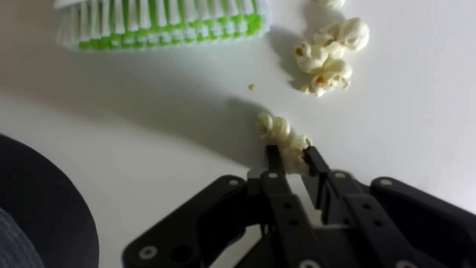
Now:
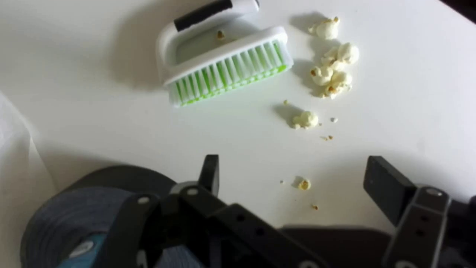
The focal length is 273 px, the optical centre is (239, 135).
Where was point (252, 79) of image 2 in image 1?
[205, 30]
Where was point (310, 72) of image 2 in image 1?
[295, 51]
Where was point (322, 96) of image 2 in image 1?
[306, 90]
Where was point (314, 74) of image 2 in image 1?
[300, 54]
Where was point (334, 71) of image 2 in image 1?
[330, 56]
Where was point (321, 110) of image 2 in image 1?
[299, 111]
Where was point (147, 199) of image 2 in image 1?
on the gripper
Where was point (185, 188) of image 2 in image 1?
on the gripper
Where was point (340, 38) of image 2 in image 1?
[345, 12]
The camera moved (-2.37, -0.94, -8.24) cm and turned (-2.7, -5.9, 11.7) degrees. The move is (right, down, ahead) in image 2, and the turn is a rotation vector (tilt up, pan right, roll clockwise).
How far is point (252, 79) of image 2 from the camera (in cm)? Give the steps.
In image 1: (205, 30)
Lens distortion: small
Without the rotation = (205, 30) rotated by (2.7, 5.9, -11.7) degrees = (211, 23)
Parallax in y = 23 − 79 = -56 px
Pixels from centre = 23 − 135 = -112 px
Depth = (focal length × move down − pixels from centre × move ahead) / parallax = (273 × (-0.94) − (-112) × (-8.24)) / (-56) = (-256.62 − 922.88) / (-56) = -1179.5 / (-56) = 21.1 cm
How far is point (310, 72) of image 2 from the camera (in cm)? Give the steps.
In image 1: (295, 51)
Lens distortion: small
Without the rotation = (295, 51) rotated by (2.7, 5.9, -11.7) degrees = (306, 22)
Parallax in y = 22 − 72 = -50 px
Pixels from centre = 22 − 135 = -113 px
Depth = (focal length × move down − pixels from centre × move ahead) / parallax = (273 × (-0.94) − (-113) × (-8.24)) / (-50) = (-256.62 − 931.12) / (-50) = -1187.74 / (-50) = 23.8 cm
